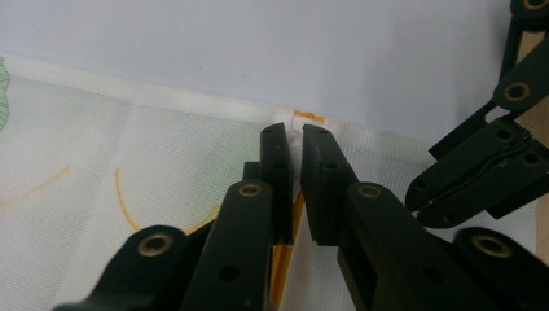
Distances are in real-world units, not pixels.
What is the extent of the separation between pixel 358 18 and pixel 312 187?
0.334ft

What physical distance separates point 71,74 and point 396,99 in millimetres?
148

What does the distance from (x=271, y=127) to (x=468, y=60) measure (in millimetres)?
102

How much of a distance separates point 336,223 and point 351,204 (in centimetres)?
1.1

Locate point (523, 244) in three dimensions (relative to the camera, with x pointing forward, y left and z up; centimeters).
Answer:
(10.2, -9.1, -3.2)

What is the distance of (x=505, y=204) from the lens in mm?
84

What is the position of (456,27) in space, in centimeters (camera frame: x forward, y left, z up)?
(13.6, -8.9, 6.2)

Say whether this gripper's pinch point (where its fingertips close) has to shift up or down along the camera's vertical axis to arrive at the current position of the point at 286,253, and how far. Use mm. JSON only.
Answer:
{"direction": "down", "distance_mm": 40}

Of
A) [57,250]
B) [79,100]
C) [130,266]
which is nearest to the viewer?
[130,266]

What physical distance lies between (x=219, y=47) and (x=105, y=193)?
0.268ft

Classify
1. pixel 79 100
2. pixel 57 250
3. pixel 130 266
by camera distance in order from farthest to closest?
pixel 79 100 → pixel 57 250 → pixel 130 266

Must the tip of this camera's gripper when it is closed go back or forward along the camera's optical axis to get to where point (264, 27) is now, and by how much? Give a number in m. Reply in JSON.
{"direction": "forward", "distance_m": 0.030}

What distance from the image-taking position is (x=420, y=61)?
0.425 ft

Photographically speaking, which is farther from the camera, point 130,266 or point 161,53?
point 161,53

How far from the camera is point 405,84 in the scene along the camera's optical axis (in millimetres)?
126

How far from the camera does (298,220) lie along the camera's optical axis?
0.100 meters

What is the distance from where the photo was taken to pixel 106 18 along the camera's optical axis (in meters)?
0.141

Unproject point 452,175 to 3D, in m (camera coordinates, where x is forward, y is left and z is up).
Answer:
(0.085, -0.054, -0.006)

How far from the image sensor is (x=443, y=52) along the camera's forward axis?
0.430 feet

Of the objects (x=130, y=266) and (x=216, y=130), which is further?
(x=216, y=130)

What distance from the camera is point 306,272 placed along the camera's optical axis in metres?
0.101

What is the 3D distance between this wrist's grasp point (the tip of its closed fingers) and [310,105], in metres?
0.025

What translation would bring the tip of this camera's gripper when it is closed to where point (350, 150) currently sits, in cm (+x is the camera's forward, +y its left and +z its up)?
(0.8, -2.6, -0.3)

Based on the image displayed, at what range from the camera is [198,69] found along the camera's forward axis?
0.130 m

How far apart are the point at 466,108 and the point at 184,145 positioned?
0.122 meters

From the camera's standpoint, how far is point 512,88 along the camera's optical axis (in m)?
0.073

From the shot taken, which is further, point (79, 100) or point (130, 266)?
point (79, 100)
